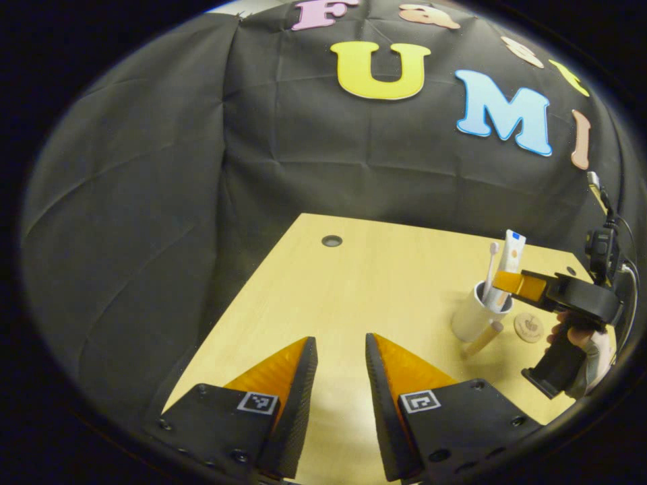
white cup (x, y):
[474, 320]
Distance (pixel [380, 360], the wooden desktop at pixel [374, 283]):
393 mm.
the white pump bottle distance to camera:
No white pump bottle visible.
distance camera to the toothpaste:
244 mm.
